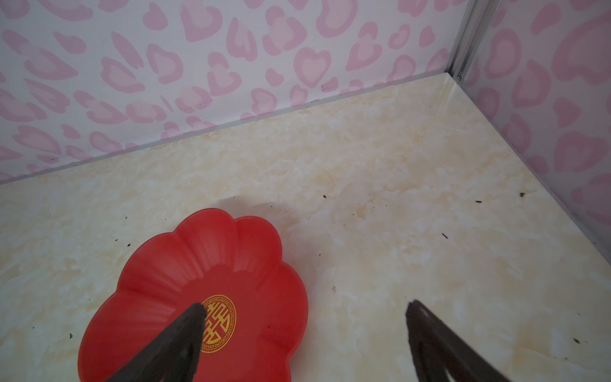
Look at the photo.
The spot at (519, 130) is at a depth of 14.5 inches.
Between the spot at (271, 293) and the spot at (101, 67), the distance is 18.2 inches.
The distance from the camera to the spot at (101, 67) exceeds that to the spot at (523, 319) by 6.0 inches.
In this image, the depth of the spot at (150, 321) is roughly 10.6 inches.
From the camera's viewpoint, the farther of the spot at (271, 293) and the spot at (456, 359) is the spot at (271, 293).
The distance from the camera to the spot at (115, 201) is 16.1 inches.
